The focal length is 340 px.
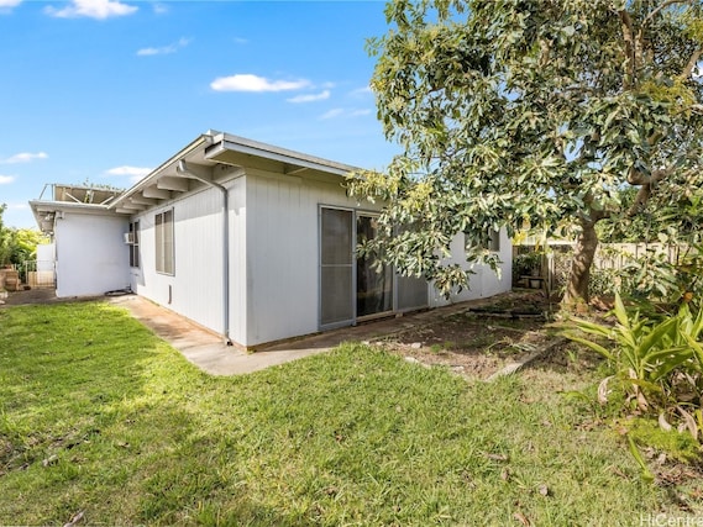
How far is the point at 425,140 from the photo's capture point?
443cm

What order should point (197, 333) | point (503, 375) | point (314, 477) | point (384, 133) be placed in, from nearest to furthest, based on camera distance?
point (314, 477), point (503, 375), point (384, 133), point (197, 333)

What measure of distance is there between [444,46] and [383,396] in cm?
413

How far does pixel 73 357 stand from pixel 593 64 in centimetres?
810

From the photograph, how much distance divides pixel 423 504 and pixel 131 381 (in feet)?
11.1

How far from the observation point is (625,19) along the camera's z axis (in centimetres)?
421

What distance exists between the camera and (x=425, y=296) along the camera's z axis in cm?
794

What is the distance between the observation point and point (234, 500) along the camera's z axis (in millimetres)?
2020

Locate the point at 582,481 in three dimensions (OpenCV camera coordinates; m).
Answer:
(1.45, 1.38, 2.17)

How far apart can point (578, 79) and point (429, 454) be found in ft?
17.5

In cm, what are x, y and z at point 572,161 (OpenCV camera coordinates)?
(241, -112, 376)

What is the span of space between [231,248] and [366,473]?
12.4 ft

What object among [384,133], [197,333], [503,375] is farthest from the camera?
[197,333]

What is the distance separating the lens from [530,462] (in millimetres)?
2357

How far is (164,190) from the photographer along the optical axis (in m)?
7.39

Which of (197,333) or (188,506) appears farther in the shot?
(197,333)

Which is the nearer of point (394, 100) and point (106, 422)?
point (106, 422)

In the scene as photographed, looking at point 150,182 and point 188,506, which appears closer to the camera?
point 188,506

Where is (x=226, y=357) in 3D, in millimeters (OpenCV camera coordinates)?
(-1712, 1286, 4639)

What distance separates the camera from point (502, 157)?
153 inches

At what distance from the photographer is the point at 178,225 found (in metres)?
7.02

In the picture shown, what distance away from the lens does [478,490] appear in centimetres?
209

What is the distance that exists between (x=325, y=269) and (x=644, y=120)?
4.37 m
